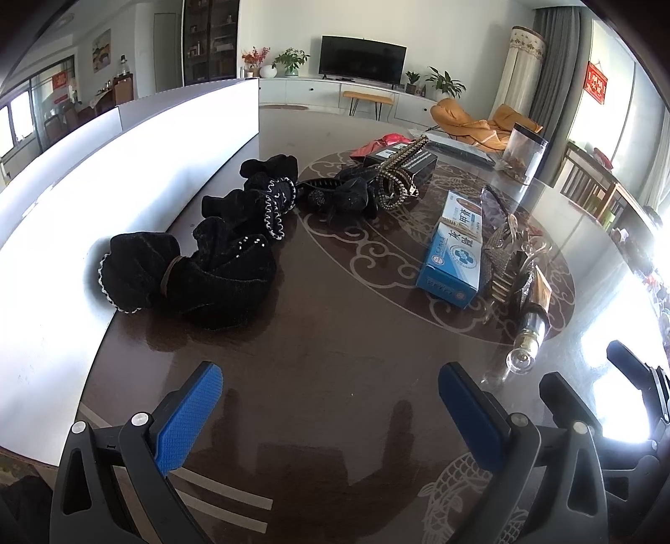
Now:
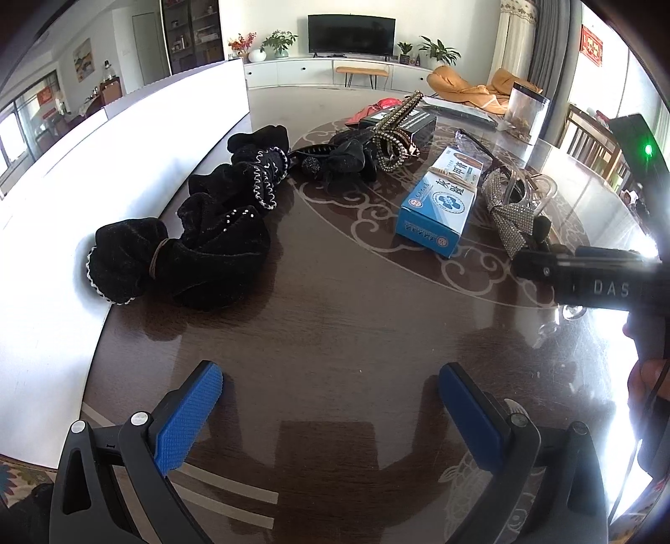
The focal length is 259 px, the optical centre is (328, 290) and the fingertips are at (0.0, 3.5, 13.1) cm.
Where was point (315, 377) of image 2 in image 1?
[311, 398]
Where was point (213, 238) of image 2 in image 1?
[225, 263]
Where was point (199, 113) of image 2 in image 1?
[213, 131]
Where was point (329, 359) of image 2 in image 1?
[324, 383]
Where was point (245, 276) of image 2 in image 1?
[252, 301]
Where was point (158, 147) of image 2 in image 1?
[173, 161]
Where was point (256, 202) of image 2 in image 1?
[267, 231]
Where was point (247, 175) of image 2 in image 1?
[258, 204]
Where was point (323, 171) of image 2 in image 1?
[327, 205]
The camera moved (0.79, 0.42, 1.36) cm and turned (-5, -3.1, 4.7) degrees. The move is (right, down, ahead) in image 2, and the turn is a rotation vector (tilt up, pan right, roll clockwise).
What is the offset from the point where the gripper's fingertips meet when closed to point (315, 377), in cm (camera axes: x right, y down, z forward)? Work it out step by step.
Same point in image 1: (311, 398)
Lens distortion: small
With the camera's turn undone = (311, 398) rotated by (5, 3.1, -4.7) degrees = (333, 373)
Shift in x = 333 − 315 = 18 px
Pixels from centre = 333 − 328 = 5 px
Depth = (focal length × move right − pixels from centre × move ahead) ÷ shift = (259 × 0.79 − 5 × 1.36) ÷ 18 = (204.61 − 6.8) ÷ 18 = 197.81 ÷ 18 = 11.0 cm
Right of the camera ≈ -0.6 cm
Down from the camera ≈ 3.9 cm
Offset = (right, down, depth) − fingertips = (-0.6, 3.9, 11.0) − (0.0, 3.5, 13.1) = (-0.6, 0.4, -2.1) cm
Between the fingers? yes
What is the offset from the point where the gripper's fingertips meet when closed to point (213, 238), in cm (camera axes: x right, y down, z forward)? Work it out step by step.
Same point in image 1: (225, 263)
Lens distortion: too large to triangulate
Estimated depth ≈ 11.8 cm
Right of the camera ≈ -5.7 cm
Down from the camera ≈ -2.6 cm
Offset = (right, down, depth) − fingertips = (-5.7, -2.6, 11.8) − (0.0, 3.5, 13.1) = (-5.7, -6.1, -1.3) cm
Between the fingers? no
